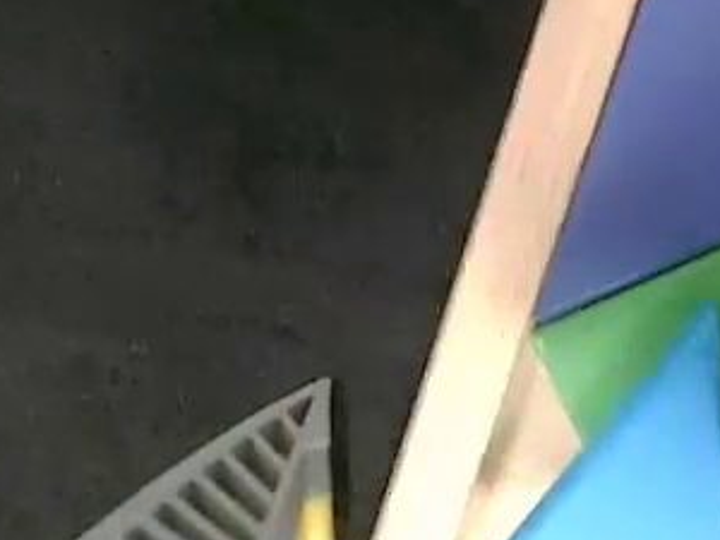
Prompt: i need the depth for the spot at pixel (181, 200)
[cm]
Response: 15.1 cm

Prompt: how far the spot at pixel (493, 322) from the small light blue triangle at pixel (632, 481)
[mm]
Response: 28 mm

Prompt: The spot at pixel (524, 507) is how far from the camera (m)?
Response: 0.148 m

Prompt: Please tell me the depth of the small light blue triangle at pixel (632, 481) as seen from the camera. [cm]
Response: 12.3 cm

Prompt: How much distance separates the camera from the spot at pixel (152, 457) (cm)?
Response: 16.3 cm

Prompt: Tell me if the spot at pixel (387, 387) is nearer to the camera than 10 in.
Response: yes

